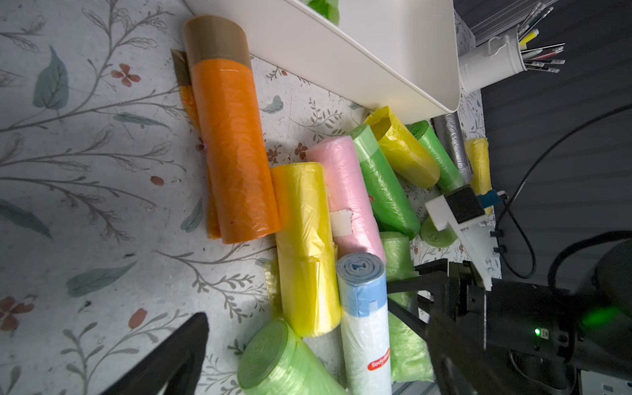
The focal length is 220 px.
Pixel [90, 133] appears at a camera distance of 5.3 inches.
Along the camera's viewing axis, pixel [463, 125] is 21.2 inches out.
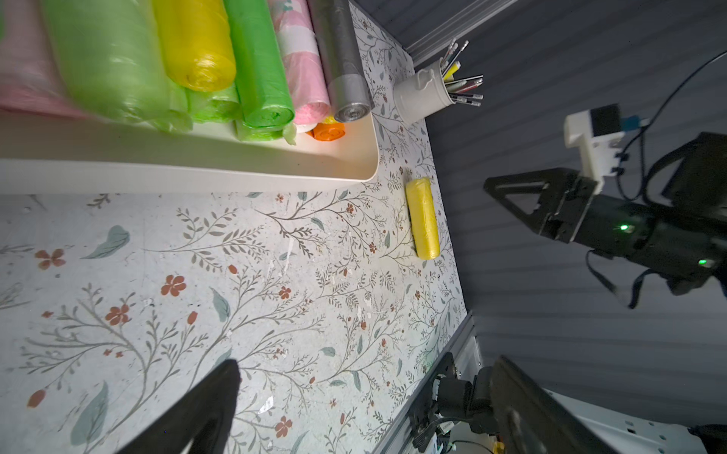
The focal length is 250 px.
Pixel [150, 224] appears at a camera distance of 7.9 inches.
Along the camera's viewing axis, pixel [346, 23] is 10.0 inches out.
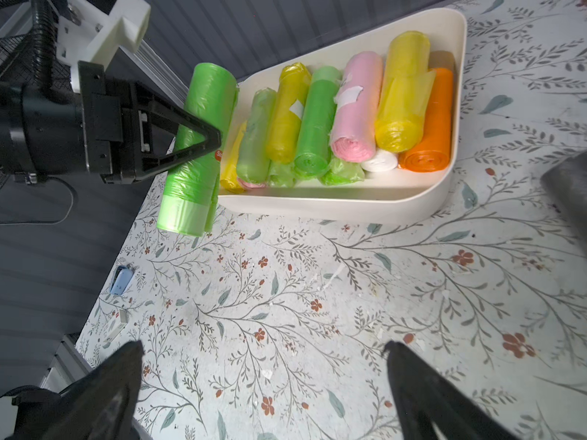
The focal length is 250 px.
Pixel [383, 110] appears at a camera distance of 11.2 inches.
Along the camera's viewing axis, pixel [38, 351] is 20.5 inches out.
